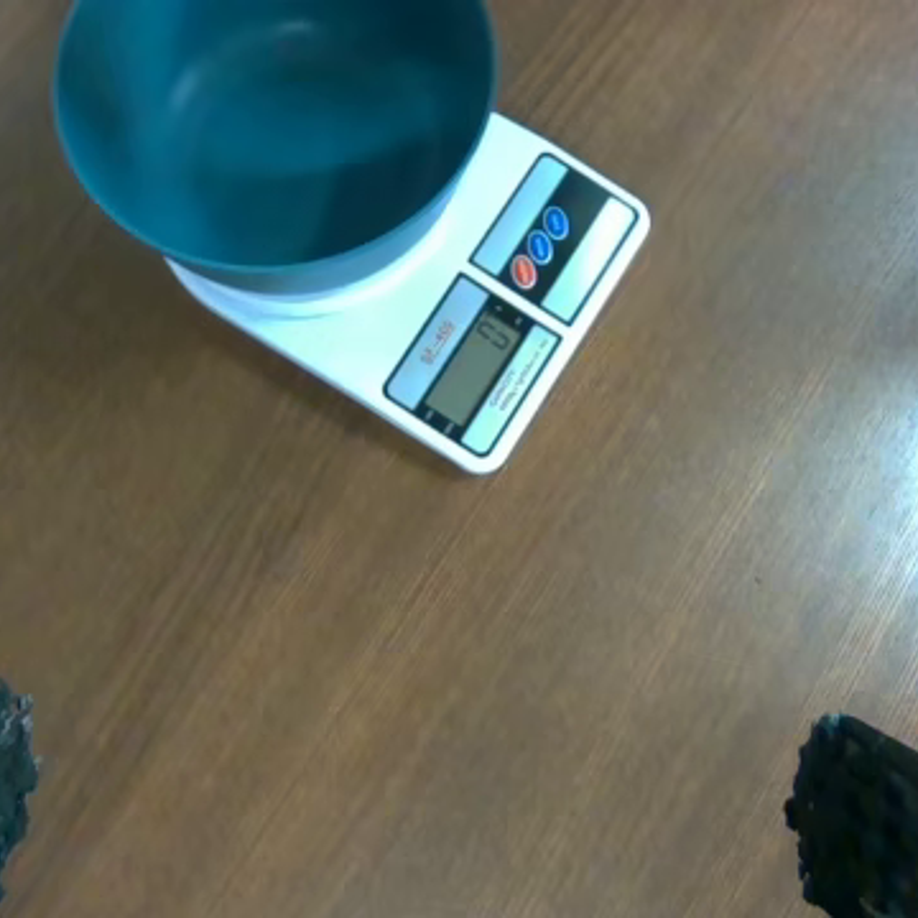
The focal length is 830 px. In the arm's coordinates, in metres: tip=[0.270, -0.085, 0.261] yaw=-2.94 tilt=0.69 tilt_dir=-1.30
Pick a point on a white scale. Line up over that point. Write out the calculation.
White scale: at (444, 340)
Where the gripper would land: (456, 682)
Error right in the image ≈ -0.005 m
Error up in the image ≈ 0.150 m
Image right, in the arm's axes = (cos(yaw), sin(yaw)) = (cos(-2.94), sin(-2.94)) = (-0.980, -0.200)
Image up, in the arm's axes = (-sin(yaw), cos(yaw)) = (0.200, -0.980)
Move = error right * image right + error up * image up = -0.005 * (-0.980, -0.200) + 0.150 * (0.200, -0.980) = (0.035, -0.146) m
Goal = tip + move = (0.270, -0.085) + (0.035, -0.146) = (0.305, -0.231) m
Distance to move = sqrt(0.035^2 + (-0.146)^2) = 0.150 m
Lined up to begin with (within 0.02 m)? 0.150 >= 0.02, so no
